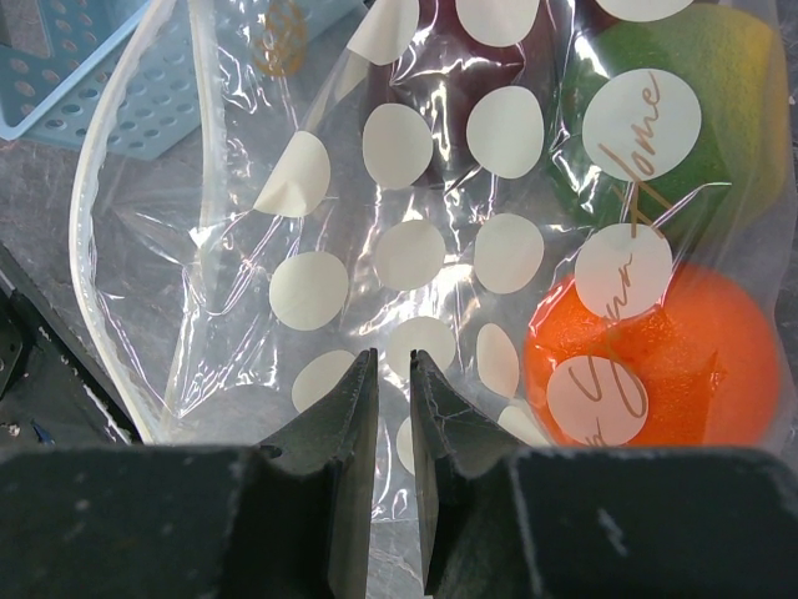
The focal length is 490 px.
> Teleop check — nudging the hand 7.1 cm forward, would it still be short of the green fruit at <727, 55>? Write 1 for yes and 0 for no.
0
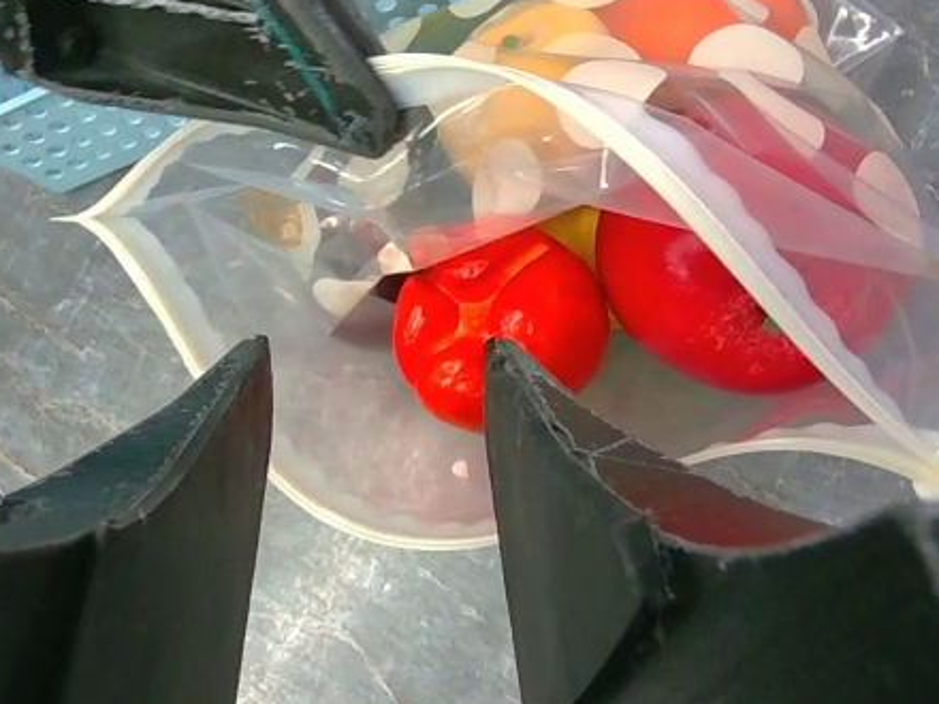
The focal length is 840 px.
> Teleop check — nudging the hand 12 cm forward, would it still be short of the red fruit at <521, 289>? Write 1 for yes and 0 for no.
0
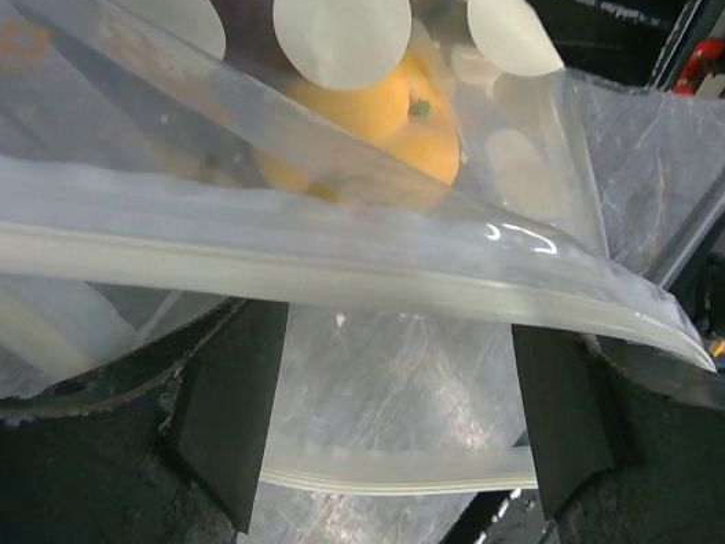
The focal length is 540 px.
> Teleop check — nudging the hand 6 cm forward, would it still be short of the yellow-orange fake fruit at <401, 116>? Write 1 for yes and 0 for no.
0
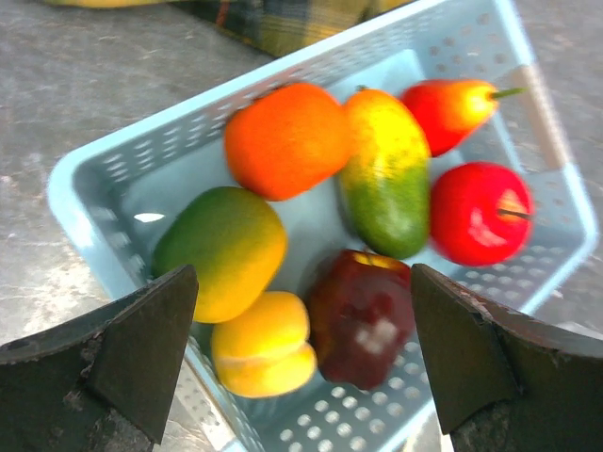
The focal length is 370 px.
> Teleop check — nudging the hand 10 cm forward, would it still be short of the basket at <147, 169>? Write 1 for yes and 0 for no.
0
